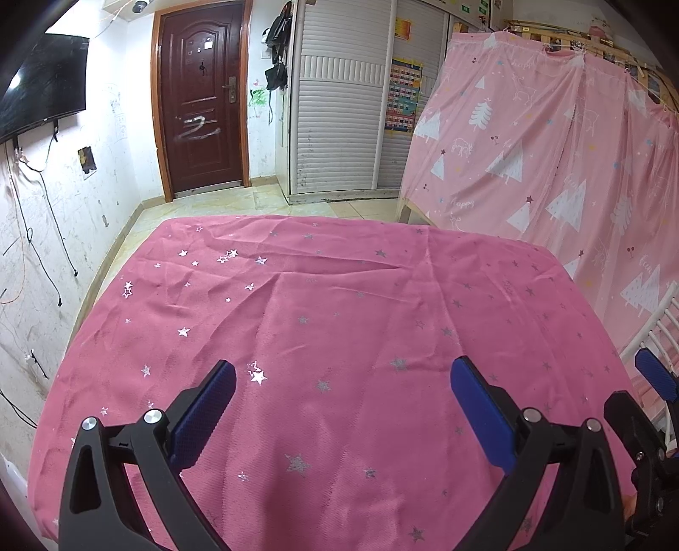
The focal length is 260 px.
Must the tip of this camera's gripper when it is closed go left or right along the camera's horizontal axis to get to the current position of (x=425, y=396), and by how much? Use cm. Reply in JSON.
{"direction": "right", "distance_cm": 5.4}

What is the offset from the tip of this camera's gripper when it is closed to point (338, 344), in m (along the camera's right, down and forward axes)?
(-0.002, 0.003, 0.045)

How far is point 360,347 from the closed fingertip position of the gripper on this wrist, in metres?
0.05

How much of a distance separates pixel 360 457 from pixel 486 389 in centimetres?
7.8

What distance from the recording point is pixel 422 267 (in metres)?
0.25

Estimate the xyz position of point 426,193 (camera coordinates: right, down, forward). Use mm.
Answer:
(529, -590, 1486)

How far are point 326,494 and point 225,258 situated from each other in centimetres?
21.8

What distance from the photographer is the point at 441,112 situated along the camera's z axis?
1224 mm

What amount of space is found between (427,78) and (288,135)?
136.2 centimetres

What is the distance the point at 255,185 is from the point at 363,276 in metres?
2.55

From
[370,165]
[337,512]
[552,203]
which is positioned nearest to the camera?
[337,512]

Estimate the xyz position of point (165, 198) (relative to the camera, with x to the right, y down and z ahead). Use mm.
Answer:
(-1754, -902, 2061)

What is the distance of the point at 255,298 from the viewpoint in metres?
0.20

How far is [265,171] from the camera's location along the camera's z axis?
235.7 cm

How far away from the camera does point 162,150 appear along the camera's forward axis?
175.8 cm

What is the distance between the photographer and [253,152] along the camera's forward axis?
2.17 m

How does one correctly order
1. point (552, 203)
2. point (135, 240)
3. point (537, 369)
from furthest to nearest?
point (135, 240) → point (552, 203) → point (537, 369)

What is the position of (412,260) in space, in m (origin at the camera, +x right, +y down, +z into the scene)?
(0.073, -0.029, 0.259)

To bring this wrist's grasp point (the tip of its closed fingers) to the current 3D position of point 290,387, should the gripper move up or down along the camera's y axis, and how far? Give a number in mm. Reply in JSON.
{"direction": "down", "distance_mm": 25}

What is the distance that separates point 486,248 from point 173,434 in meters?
0.35

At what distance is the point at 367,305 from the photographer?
0.21m

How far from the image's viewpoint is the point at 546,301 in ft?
0.75

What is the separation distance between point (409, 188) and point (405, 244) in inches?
60.13

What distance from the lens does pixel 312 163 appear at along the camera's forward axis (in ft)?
6.20

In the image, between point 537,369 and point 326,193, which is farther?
point 326,193

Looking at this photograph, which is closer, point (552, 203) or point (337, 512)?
point (337, 512)

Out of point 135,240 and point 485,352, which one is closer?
point 485,352
